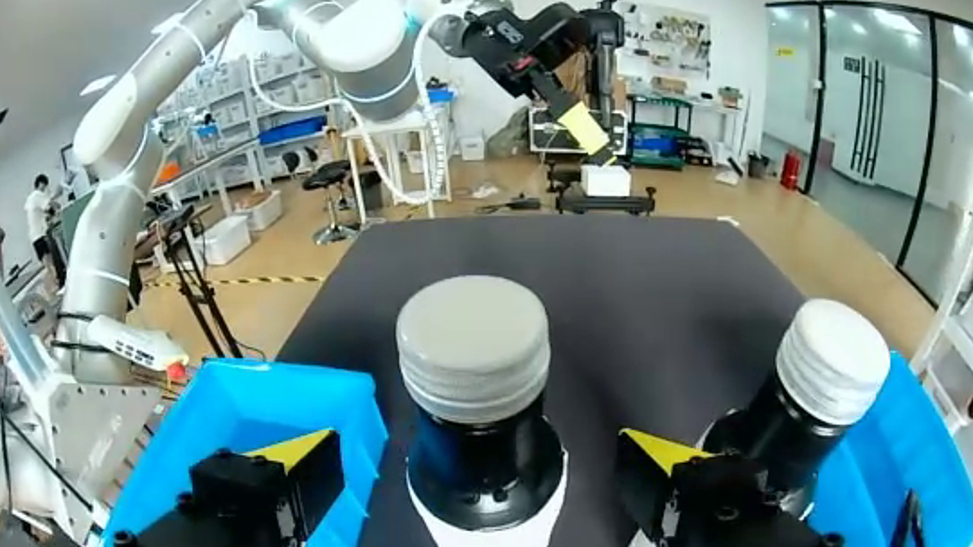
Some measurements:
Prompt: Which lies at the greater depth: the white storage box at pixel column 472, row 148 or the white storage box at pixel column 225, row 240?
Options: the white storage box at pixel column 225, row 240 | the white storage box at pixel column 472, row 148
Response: the white storage box at pixel column 472, row 148

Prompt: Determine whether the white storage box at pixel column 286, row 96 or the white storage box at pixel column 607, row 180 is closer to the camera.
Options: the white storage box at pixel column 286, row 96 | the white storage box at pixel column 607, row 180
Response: the white storage box at pixel column 607, row 180

